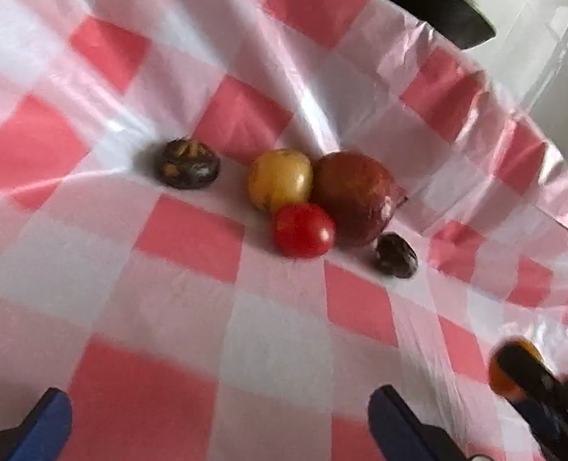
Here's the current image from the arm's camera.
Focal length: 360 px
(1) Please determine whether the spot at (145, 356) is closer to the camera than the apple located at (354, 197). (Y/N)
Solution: Y
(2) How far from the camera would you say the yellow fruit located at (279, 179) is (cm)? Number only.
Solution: 22.7
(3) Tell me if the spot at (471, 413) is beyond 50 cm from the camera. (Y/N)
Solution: N
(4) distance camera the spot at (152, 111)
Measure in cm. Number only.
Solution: 23.1
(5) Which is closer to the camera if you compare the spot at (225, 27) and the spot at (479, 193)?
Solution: spot at (225, 27)
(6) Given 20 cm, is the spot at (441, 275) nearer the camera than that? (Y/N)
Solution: N
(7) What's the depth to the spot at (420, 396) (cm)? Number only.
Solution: 19.1
